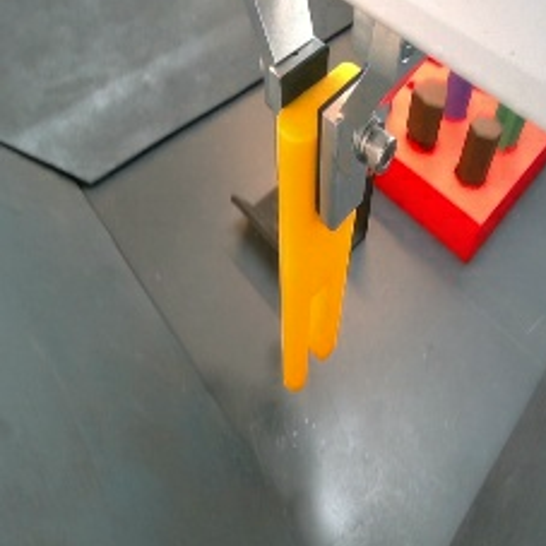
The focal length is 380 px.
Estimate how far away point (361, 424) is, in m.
0.34
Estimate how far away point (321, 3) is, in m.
0.68
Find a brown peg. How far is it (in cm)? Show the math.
Pixel: (482, 138)
Edge pixels: (465, 147), (490, 155)
Span in the image = sqrt((490 - 465)^2 + (155 - 147)^2) = 26 px
Physical span ≈ 2.6 cm
Distance = focal length * physical span / span in the image = 380 * 2.6 / 26 = 38.0 cm
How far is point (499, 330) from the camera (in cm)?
38.3
